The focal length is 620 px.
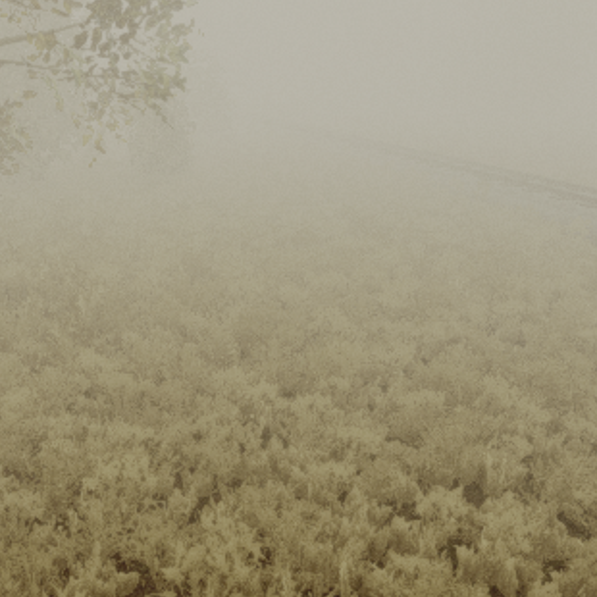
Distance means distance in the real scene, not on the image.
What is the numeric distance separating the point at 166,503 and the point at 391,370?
423 centimetres

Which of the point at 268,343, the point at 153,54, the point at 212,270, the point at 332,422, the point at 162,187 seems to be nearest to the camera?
the point at 332,422

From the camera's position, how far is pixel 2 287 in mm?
10528

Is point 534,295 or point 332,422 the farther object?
point 534,295

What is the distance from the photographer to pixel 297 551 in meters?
5.42

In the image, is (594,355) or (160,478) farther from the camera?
(594,355)

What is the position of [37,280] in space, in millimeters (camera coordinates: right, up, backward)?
(-4519, 322, -10014)

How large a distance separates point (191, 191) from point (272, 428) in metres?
14.5

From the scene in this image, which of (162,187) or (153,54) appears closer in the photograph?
(162,187)

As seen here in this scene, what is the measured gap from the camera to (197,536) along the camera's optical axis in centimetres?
554

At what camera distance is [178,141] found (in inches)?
887

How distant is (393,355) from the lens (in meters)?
9.20

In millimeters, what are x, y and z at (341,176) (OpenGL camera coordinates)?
(1472, 4754, -25045)

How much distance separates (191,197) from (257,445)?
13.9 meters

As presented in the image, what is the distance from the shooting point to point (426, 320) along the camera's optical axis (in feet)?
36.8

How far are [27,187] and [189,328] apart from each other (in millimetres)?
12065

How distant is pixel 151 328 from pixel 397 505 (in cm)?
456

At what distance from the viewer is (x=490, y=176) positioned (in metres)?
25.6

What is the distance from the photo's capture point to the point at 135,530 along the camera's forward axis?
17.3ft

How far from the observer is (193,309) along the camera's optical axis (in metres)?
10.2

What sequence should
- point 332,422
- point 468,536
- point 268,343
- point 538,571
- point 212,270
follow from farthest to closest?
point 212,270 → point 268,343 → point 332,422 → point 468,536 → point 538,571

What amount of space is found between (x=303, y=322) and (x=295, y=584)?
562cm

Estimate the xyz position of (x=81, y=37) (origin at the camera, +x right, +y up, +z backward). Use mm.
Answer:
(-2948, 3543, -8024)
